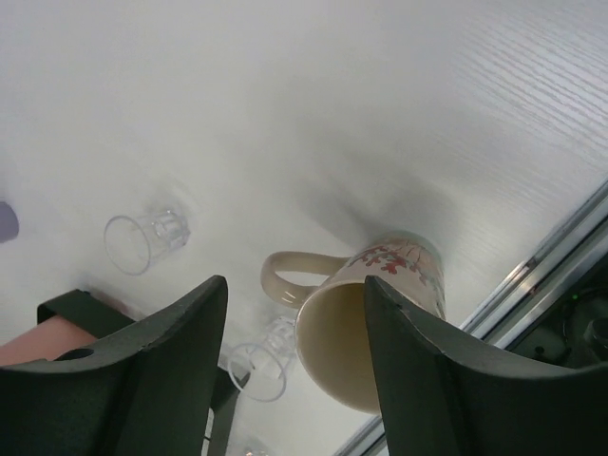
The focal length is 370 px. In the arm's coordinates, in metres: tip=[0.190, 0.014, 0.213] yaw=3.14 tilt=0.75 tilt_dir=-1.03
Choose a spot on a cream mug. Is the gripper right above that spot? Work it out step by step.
Cream mug: at (332, 342)
Spot straight below the gripper: (397, 202)
Offset right in the picture ≈ -0.015 m
Offset up in the picture ≈ -0.081 m
Picture right, in the arm's axes = (cos(yaw), sin(yaw)) = (cos(3.14), sin(3.14)) = (-1.000, 0.002)
Picture up, in the arm's axes = (-sin(yaw), cos(yaw)) = (-0.002, -1.000)
Move = offset right * picture right + offset up * picture up = -0.015 * (-1.000, 0.002) + (-0.081) * (-0.002, -1.000) = (0.015, 0.081) m
Target = tip + move = (0.190, 0.014) + (0.015, 0.081) = (0.205, 0.095) m
Length of the move = sqrt(0.015^2 + 0.081^2) = 0.082 m
Lined up (within 0.02 m)? 0.082 >= 0.02, so no
